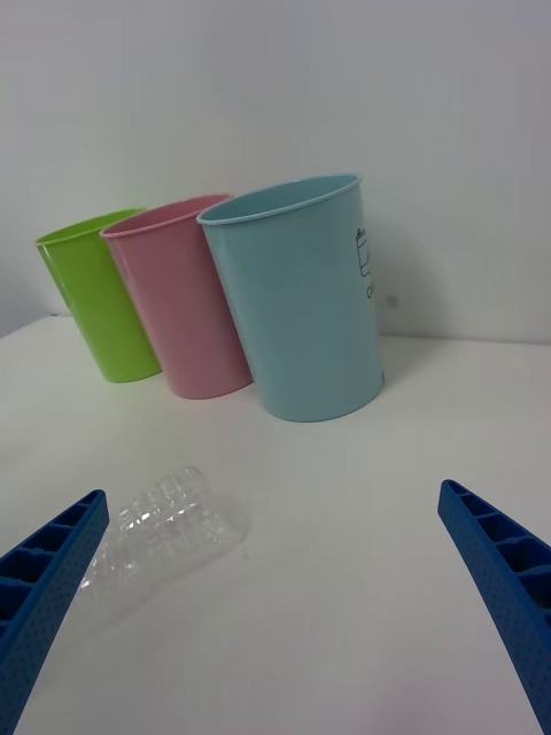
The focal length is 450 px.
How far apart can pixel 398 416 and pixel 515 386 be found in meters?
0.121

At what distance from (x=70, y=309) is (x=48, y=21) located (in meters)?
0.419

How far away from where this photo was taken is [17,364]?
87.6 cm

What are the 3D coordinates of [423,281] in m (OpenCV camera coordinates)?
(0.184, -0.107, 0.544)

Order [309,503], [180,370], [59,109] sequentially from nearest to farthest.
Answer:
1. [309,503]
2. [180,370]
3. [59,109]

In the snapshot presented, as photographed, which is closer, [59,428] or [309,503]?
[309,503]

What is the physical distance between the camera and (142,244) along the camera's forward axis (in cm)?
48.5

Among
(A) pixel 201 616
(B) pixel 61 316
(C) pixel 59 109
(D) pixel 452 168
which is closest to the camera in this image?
(A) pixel 201 616

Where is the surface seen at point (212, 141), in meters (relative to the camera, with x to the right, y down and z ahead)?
(-0.077, -0.307, 0.601)

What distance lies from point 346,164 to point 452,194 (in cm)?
12.6

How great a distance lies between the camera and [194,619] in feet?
1.040

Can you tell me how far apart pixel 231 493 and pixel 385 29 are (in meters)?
0.467

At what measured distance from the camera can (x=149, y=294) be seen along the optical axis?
52.2 cm

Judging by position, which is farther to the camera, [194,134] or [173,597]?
[194,134]

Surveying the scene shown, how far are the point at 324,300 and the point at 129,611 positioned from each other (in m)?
0.303

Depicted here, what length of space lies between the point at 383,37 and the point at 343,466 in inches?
16.33

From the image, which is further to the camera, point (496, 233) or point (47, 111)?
point (47, 111)

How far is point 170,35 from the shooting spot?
1.814ft

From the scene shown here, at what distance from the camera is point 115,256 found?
0.523 m

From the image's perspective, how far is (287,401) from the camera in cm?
48.0

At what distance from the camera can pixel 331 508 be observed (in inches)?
14.76

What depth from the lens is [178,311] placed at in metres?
0.525

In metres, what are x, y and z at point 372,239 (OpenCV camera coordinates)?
(0.124, -0.161, 0.550)
